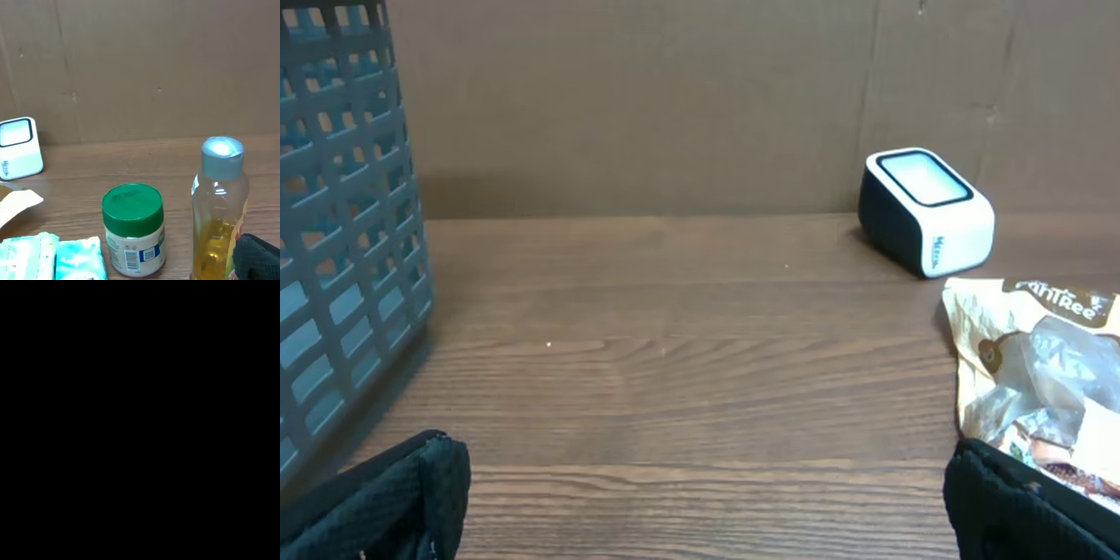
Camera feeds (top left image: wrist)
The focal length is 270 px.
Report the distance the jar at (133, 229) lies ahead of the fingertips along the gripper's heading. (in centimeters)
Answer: Approx. 13.2 cm.
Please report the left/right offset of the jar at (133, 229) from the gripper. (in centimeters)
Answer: Right by 2.7 cm.
